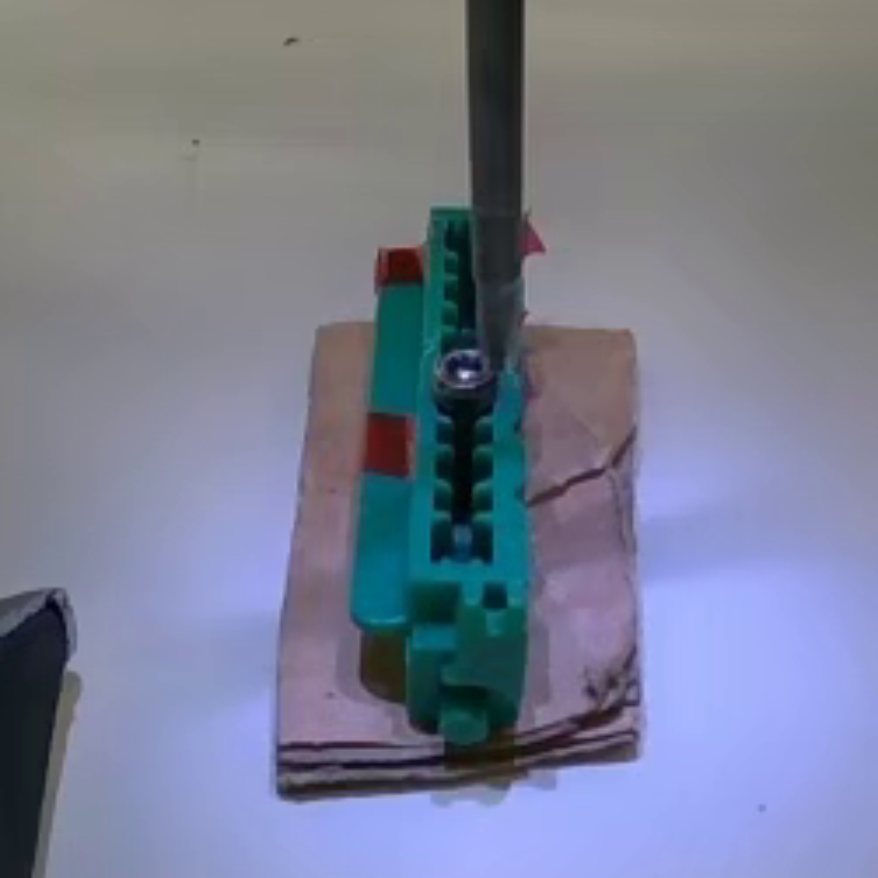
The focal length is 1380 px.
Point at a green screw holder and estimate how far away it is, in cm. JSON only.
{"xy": [442, 533], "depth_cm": 9.5}
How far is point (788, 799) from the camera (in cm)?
10.0
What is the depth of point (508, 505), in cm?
9.5
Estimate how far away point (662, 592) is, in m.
0.113
